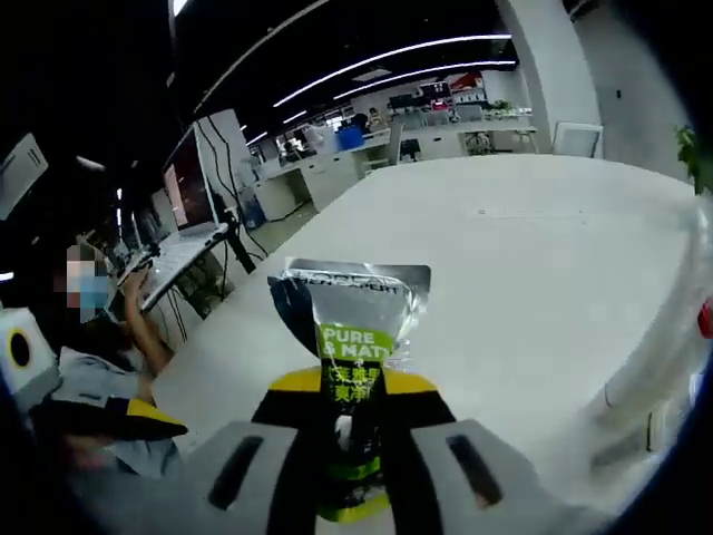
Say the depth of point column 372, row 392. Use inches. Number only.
3.7
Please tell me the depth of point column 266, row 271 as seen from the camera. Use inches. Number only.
20.1
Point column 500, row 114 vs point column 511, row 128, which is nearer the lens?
point column 511, row 128
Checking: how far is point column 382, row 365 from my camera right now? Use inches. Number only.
4.0
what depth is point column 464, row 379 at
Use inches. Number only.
7.1
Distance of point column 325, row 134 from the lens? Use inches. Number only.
100.5
